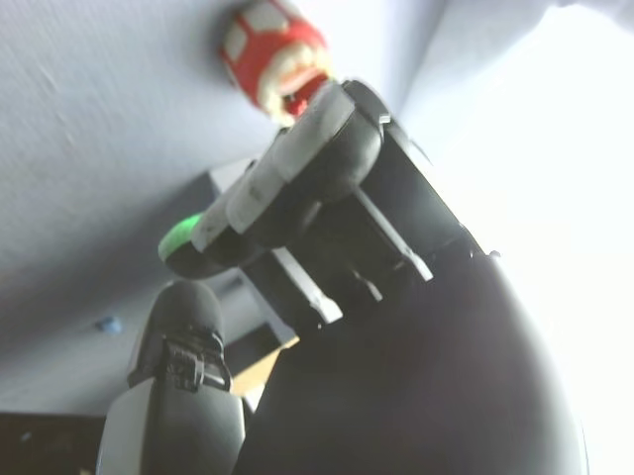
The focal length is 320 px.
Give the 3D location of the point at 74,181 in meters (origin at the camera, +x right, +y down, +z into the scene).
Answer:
(-0.186, -0.050, 0.227)

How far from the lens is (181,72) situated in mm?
209

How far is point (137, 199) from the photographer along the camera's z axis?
27.4 centimetres

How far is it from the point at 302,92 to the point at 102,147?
14.1 centimetres

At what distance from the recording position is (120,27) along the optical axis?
0.17 m

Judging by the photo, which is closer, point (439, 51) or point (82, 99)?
point (82, 99)

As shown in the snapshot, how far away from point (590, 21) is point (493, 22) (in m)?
0.08

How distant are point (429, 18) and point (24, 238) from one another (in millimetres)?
392

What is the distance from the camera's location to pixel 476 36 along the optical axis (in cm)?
29.1

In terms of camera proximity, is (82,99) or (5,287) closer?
(82,99)

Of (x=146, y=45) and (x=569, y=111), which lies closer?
(x=146, y=45)

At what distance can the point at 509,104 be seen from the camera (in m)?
0.29

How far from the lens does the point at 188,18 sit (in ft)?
0.61

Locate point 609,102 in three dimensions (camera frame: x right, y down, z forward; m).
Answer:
(0.193, -0.107, 0.228)

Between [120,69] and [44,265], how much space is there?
0.19 meters

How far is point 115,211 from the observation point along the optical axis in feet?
0.89

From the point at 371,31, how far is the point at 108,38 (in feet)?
0.67

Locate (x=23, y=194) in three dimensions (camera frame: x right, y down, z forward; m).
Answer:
(-0.210, -0.039, 0.212)

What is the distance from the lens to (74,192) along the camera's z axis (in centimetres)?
23.4

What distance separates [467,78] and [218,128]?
239 mm

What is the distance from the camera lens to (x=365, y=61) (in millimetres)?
306
